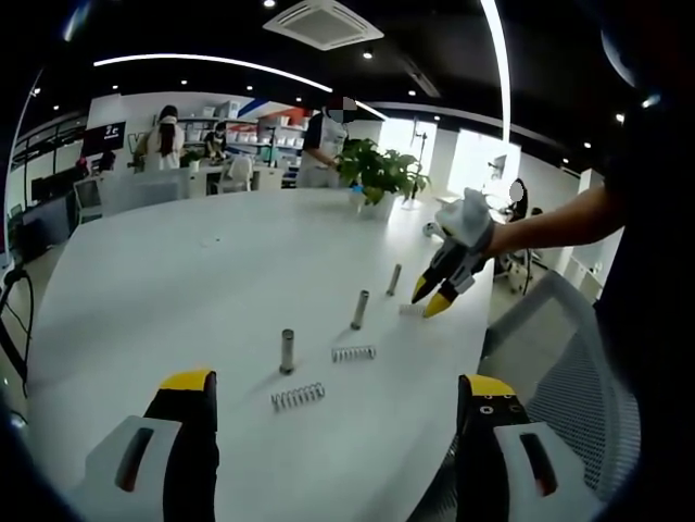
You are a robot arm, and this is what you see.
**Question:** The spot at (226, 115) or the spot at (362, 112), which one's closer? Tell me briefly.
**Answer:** The spot at (226, 115) is nearer the lens.

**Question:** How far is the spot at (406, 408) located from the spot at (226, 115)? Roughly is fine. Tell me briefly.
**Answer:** Somewhere around 5655 mm.

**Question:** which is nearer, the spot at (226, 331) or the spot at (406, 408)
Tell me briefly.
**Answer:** I'd say the spot at (406, 408).

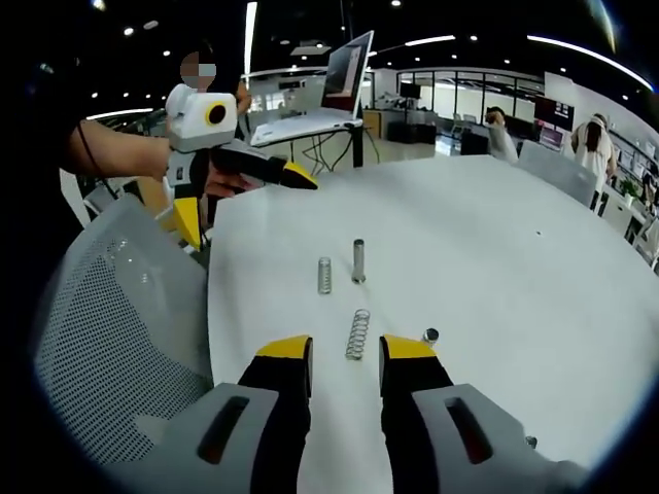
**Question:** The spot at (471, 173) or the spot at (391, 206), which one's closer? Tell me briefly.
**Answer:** The spot at (391, 206) is nearer the lens.

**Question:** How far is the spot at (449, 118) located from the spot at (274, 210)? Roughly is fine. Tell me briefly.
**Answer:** Somewhere around 6002 mm.

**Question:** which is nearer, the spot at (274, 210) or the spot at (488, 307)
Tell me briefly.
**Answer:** I'd say the spot at (488, 307).

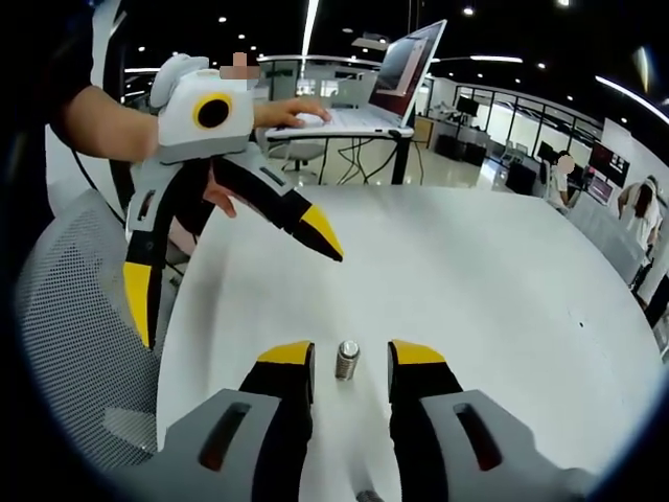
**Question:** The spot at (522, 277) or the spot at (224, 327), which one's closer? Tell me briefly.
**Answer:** The spot at (224, 327) is nearer the lens.

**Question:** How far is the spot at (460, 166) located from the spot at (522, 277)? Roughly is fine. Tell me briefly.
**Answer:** Somewhere around 4531 mm.

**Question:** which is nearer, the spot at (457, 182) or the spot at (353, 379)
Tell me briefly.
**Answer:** I'd say the spot at (353, 379).

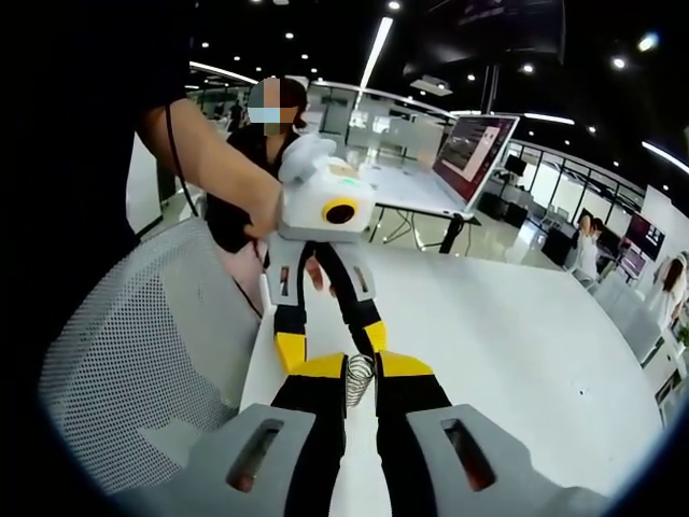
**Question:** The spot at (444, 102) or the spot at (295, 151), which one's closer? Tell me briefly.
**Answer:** The spot at (295, 151) is nearer the lens.

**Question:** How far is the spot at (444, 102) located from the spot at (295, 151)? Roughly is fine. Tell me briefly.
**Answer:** Somewhere around 6218 mm.

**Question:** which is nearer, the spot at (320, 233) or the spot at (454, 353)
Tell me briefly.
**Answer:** I'd say the spot at (320, 233).

